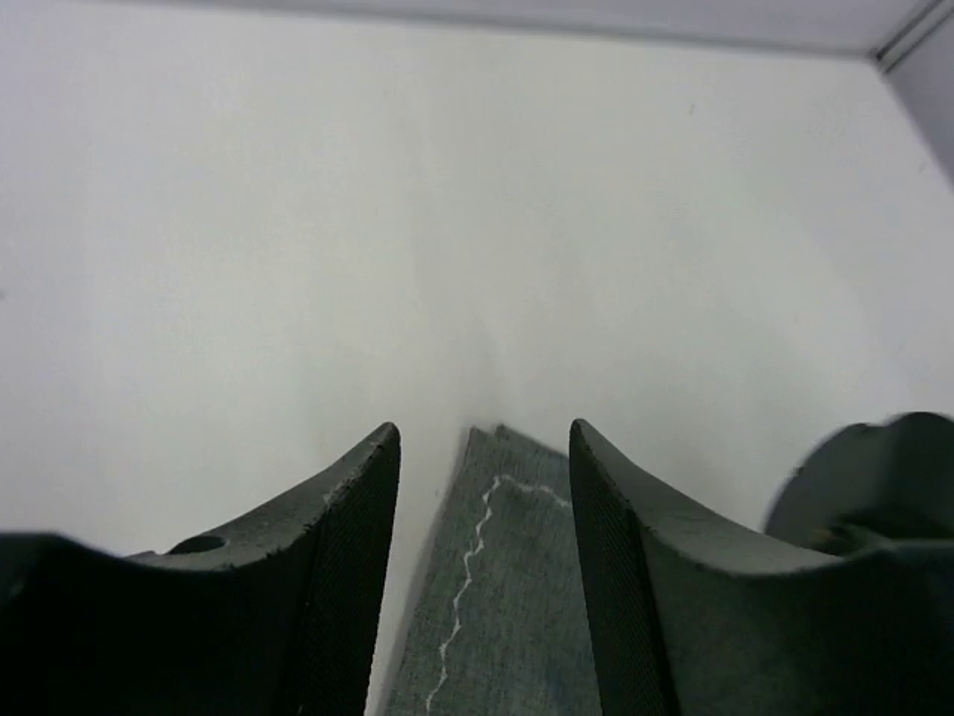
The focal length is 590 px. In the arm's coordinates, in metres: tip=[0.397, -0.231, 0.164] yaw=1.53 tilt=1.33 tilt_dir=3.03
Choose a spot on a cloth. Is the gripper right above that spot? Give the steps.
Cloth: pixel (498, 640)
Where the gripper would land: (385, 526)
Error right in the image: about 0.056 m
Error up in the image: about -0.049 m
Image right, in the arm's axes = (cos(yaw), sin(yaw)) = (cos(1.53), sin(1.53)) = (0.041, 0.999)
Image up, in the arm's axes = (-sin(yaw), cos(yaw)) = (-0.999, 0.041)
Move = error right * image right + error up * image up = 0.056 * (0.041, 0.999) + (-0.049) * (-0.999, 0.041) = (0.051, 0.054) m
New position = tip + move = (0.397, -0.231) + (0.051, 0.054) = (0.448, -0.177) m
Distance to move = sqrt(0.051^2 + 0.054^2) = 0.074 m
Lined up (within 0.02 m)? 0.074 >= 0.02, so no
